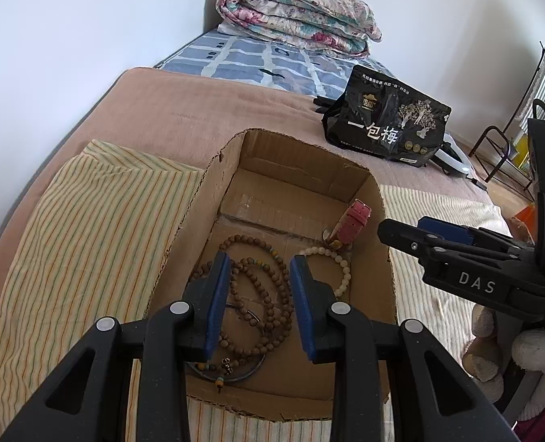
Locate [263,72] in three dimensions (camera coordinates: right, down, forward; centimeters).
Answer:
(-1.9, -39.2, 57.3)

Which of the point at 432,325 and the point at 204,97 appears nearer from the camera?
the point at 432,325

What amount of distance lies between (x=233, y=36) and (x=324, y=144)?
0.817 metres

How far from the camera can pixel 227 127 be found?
0.367m

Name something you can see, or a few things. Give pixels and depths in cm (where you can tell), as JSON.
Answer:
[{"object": "black snack bag", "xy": [386, 122], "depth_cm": 37.7}, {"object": "folded floral quilt", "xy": [298, 14], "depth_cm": 77.0}, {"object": "red-strap watch", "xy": [354, 221], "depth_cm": 22.4}, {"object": "plush toy", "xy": [519, 351]}, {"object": "cream bead bracelet", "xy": [339, 261]}, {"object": "open cardboard box", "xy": [194, 223], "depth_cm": 19.5}]

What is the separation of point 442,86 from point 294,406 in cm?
210.9

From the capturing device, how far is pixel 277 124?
40.9 cm

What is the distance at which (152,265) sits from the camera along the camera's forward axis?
0.206 metres

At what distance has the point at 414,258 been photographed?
0.970ft

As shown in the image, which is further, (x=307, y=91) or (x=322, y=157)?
(x=307, y=91)

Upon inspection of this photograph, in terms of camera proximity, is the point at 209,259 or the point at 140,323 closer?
the point at 140,323

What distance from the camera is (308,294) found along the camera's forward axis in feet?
0.293

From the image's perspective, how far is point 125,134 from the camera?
0.298m

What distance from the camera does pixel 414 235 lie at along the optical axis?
14.8 centimetres

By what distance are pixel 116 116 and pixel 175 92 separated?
12.9 centimetres

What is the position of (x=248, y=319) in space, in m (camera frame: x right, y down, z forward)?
(-0.020, 0.085, 0.199)

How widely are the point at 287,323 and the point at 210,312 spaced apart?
0.143 meters

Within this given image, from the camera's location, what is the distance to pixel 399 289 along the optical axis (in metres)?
0.259
